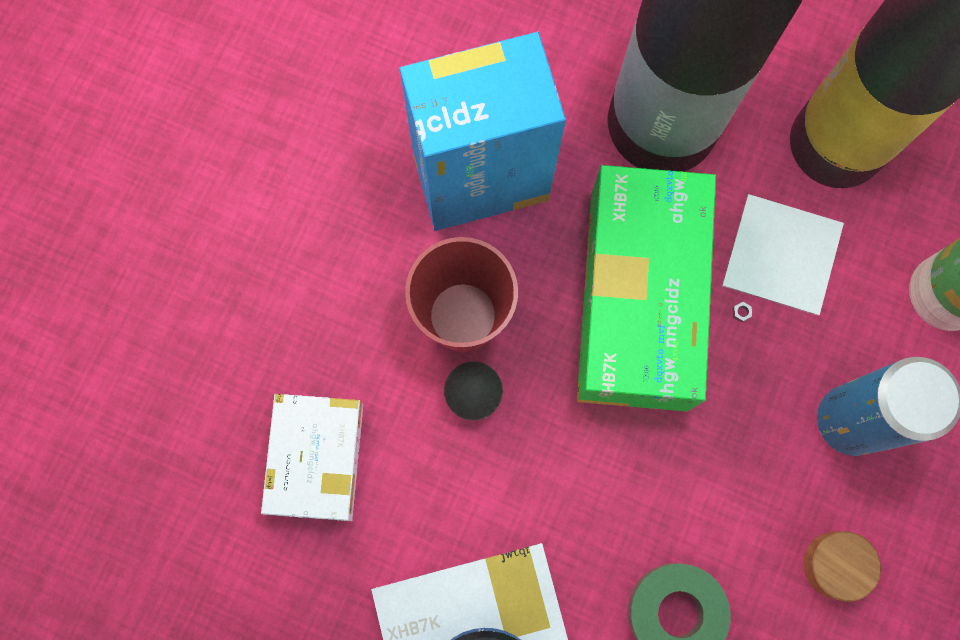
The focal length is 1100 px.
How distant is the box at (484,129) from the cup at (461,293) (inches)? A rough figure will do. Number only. 7
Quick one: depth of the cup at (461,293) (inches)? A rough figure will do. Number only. 33
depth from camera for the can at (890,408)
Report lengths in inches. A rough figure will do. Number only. 27
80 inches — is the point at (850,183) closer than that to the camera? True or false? True.
